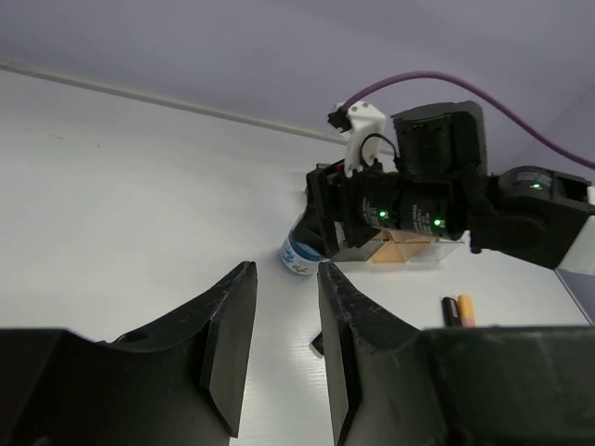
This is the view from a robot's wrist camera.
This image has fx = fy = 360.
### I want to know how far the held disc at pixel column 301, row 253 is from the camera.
I'd estimate 0.477 metres.

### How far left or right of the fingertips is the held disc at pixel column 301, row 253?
0.009 metres to the right.

